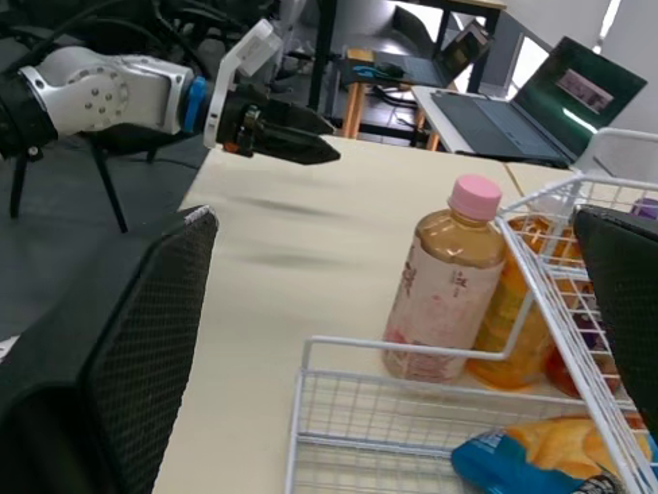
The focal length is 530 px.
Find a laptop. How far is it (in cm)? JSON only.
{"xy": [576, 95], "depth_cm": 123.7}
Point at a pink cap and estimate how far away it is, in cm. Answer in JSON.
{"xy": [477, 196], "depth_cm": 33.2}
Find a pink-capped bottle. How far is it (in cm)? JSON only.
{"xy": [453, 265], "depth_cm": 33.4}
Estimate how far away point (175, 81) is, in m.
0.46
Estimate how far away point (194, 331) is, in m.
0.09
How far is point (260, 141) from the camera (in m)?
0.47
